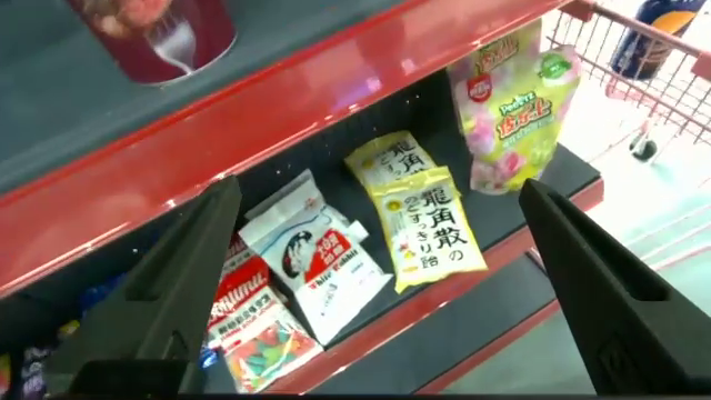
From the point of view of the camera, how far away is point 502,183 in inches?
22.67

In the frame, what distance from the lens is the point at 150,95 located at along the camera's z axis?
0.600 ft

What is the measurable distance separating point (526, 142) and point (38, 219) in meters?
0.55

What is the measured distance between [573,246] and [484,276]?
49.3 cm

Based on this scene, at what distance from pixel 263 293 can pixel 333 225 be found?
0.14 meters

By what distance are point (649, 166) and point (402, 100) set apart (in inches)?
39.68

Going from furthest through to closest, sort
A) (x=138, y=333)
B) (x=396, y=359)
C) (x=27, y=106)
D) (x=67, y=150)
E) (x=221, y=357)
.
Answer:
1. (x=396, y=359)
2. (x=221, y=357)
3. (x=27, y=106)
4. (x=67, y=150)
5. (x=138, y=333)

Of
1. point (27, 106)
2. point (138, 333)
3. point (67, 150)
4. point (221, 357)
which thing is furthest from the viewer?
point (221, 357)

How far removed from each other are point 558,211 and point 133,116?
18.5cm

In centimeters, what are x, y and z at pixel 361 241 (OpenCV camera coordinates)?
(1.2, 5.5, 59.1)

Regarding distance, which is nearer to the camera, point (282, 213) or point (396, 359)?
point (282, 213)

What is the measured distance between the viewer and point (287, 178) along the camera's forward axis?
0.66 metres

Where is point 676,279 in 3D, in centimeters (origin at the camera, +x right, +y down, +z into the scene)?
(87.8, 19.5, 98.7)

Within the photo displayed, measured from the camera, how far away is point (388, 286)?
53.9 cm

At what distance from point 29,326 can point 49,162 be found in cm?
62.3

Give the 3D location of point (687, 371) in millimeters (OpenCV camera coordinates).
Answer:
(59, 29, 64)

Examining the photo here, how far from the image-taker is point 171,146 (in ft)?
0.59

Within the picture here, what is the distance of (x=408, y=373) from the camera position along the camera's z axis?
84.5 centimetres

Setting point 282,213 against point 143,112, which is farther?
point 282,213

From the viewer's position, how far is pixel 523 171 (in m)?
0.57

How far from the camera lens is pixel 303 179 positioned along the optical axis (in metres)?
0.66

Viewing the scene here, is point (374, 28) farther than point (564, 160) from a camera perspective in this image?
No

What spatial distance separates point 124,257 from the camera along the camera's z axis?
0.60 metres
